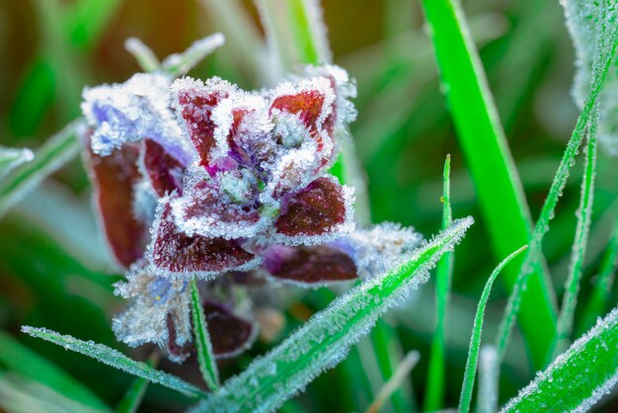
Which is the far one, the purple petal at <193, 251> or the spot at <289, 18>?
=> My answer is the spot at <289, 18>.
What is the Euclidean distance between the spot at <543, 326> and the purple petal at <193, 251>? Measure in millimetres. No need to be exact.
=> The distance is about 55 mm.
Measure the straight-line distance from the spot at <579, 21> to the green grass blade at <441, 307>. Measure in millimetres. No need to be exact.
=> roughly 37 mm
